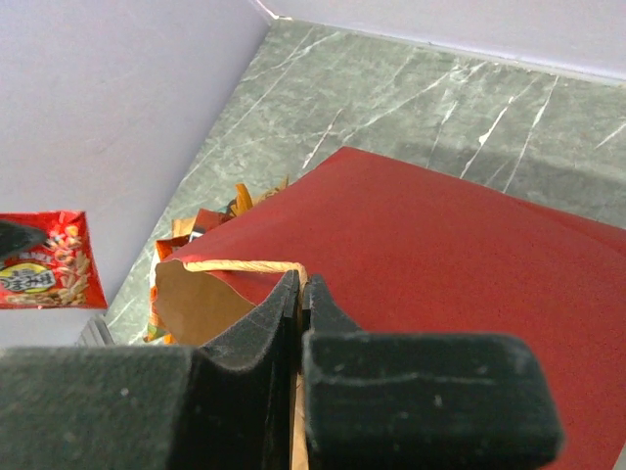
What is the direct line distance between the point at column 34, row 195 and the point at column 124, row 251? In metres, please. Reply in plain English.
=> ~0.196 m
I want to know how far the point at column 34, row 195 is from the camera. In metres, please. Reply in plain English.
=> Roughly 0.646 m.
How far back from the lens is the point at column 480, row 451? In metres, please. Reply in plain English.
=> 0.032 m or so.
distance from the point at column 192, row 135 to the point at column 3, row 146? In metres, please. Reply in plain English.
=> Around 0.303 m.
Work out how far the point at column 192, row 135 is from the camera's viewpoint. In metres, please. Reply in plain English.
=> I'd say 0.774 m.
Estimate how far from the lens the point at column 3, row 146 is. In metres, please. Reply in plain English.
=> I'd estimate 0.589 m.
